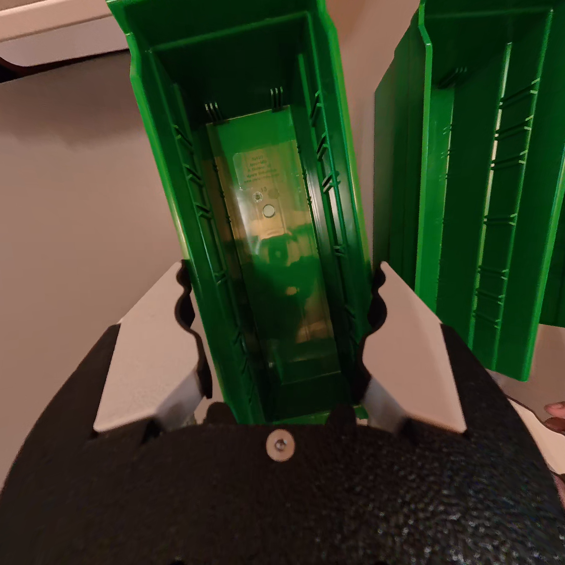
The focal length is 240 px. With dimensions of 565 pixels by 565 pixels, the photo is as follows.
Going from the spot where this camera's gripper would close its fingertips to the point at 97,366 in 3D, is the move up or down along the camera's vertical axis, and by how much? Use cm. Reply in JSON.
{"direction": "down", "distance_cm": 3.9}

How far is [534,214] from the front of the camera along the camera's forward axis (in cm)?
18.0

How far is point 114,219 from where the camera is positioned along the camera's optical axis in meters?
0.25

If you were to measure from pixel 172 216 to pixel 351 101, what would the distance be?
0.726 ft

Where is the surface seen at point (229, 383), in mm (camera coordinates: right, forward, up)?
(-33, 147, -63)

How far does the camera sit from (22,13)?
0.413 ft

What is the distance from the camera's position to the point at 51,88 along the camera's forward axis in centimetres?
22.3

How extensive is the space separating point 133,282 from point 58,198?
11.0 centimetres

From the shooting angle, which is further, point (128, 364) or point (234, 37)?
point (234, 37)

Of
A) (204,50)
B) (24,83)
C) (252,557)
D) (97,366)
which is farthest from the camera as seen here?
(24,83)

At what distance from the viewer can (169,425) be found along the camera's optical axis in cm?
6.2

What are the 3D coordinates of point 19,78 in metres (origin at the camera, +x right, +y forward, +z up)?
(-0.245, 0.221, 0.190)

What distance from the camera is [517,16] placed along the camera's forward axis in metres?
0.16

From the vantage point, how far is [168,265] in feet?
0.88

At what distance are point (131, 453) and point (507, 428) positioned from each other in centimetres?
8.6

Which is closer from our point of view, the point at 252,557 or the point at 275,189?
the point at 252,557

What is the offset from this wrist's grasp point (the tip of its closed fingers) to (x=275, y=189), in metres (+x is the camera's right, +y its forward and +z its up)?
(-0.006, 0.052, 0.066)

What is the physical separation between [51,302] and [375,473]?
14.34 inches

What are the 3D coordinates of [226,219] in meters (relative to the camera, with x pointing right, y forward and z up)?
(-0.047, 0.199, 0.053)

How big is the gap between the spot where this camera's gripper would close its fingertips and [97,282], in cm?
24.1

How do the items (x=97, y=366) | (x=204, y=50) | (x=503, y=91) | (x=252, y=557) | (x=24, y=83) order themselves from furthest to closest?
(x=24, y=83) → (x=503, y=91) → (x=204, y=50) → (x=97, y=366) → (x=252, y=557)

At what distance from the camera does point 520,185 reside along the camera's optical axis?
186 mm

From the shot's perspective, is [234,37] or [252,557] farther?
[234,37]

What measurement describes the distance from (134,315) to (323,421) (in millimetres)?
170

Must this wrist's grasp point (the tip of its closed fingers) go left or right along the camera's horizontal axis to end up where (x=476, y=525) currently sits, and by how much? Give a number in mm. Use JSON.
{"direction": "right", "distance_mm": 33}

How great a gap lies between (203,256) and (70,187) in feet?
0.72

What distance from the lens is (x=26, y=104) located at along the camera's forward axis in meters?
0.23
